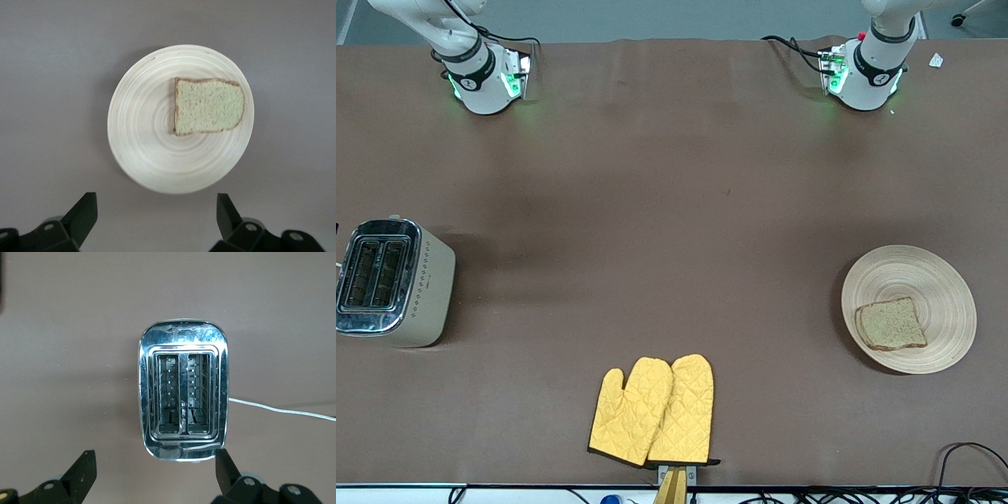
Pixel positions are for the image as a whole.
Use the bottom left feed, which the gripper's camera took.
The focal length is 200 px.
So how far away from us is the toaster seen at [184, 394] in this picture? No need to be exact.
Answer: Its depth is about 34 centimeters.
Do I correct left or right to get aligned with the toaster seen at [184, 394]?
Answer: Should be right.
